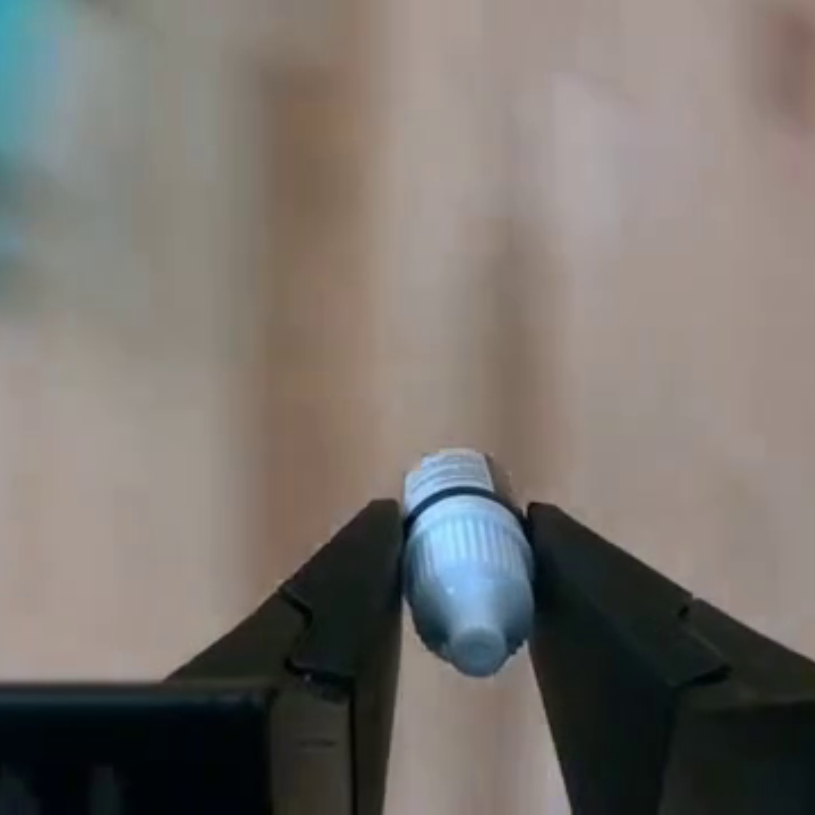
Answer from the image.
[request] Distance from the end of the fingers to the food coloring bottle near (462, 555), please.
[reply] ~23 mm
